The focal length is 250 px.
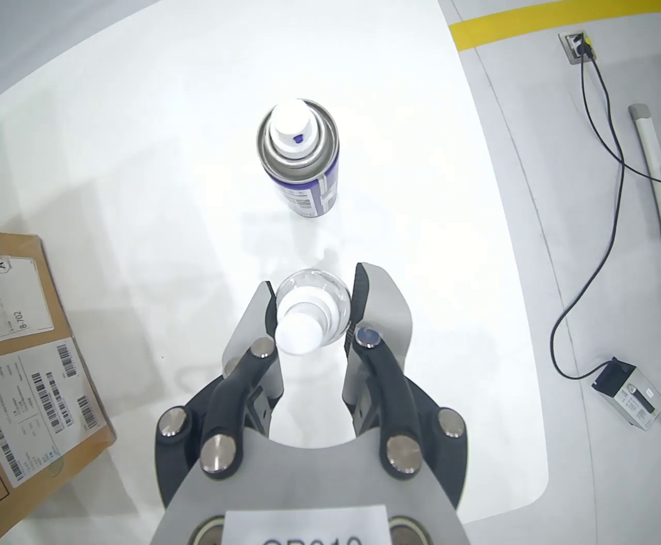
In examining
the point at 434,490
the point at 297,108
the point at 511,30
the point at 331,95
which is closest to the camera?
the point at 434,490

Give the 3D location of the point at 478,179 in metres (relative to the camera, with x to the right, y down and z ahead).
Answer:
(0.133, -0.074, 0.207)

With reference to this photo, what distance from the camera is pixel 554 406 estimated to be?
74.9cm

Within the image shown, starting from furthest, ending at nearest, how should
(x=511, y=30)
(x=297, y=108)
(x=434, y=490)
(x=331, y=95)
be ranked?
(x=511, y=30) → (x=331, y=95) → (x=297, y=108) → (x=434, y=490)

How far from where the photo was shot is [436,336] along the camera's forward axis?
216 millimetres

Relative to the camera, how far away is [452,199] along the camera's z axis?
0.21m

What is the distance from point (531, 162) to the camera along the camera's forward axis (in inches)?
29.48

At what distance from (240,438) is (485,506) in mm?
308

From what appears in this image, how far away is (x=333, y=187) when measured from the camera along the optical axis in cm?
16.4

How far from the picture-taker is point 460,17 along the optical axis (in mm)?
766

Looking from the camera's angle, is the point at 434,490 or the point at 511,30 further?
the point at 511,30

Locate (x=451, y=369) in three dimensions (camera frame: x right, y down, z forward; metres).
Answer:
(0.113, 0.091, 0.217)

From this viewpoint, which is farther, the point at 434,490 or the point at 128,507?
the point at 128,507

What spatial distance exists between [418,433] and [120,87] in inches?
13.58

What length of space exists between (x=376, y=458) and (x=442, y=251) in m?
0.19

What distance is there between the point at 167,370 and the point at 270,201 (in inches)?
7.40

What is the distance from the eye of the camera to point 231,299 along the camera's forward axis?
22.7 centimetres

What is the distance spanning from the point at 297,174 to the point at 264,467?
11.5 cm

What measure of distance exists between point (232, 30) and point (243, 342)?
0.908 ft

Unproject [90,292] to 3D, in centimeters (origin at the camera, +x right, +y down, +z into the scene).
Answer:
(-22.8, 2.6, 23.7)

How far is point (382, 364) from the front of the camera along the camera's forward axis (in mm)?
79

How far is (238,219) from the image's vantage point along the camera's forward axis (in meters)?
0.22

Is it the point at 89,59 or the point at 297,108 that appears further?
the point at 89,59
